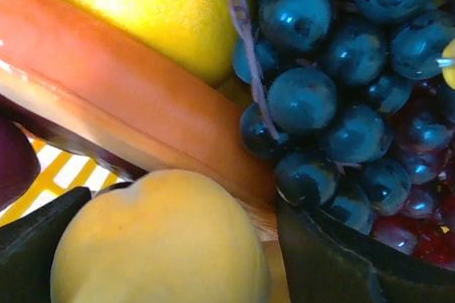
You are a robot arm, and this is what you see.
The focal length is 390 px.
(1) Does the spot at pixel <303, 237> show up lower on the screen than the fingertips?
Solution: yes
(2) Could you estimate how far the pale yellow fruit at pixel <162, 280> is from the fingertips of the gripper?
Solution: 62 millimetres
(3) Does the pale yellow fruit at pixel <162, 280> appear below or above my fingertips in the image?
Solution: below
